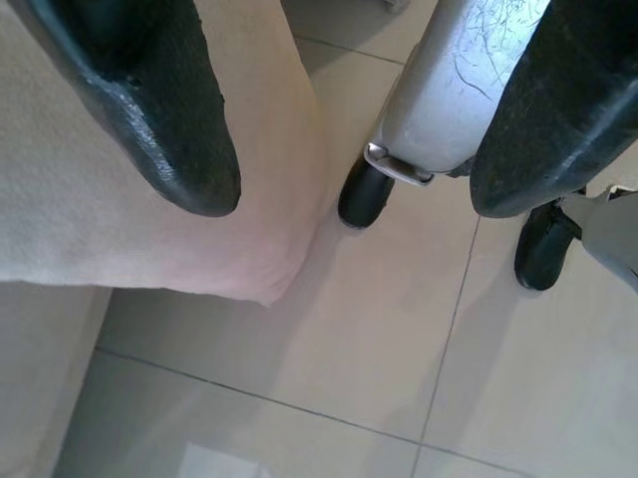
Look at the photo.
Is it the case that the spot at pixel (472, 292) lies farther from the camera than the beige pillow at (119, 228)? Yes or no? Yes.
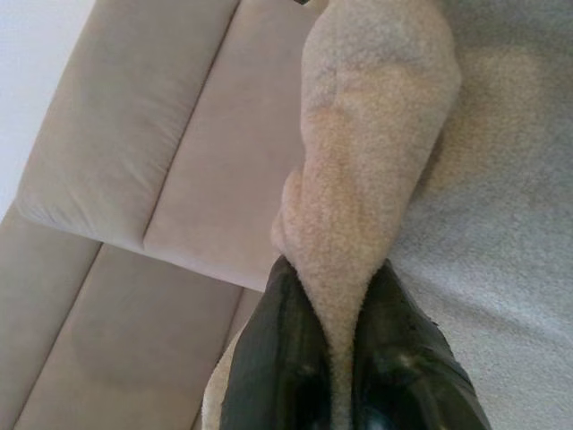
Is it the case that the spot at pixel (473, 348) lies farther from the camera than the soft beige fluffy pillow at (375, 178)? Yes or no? Yes.
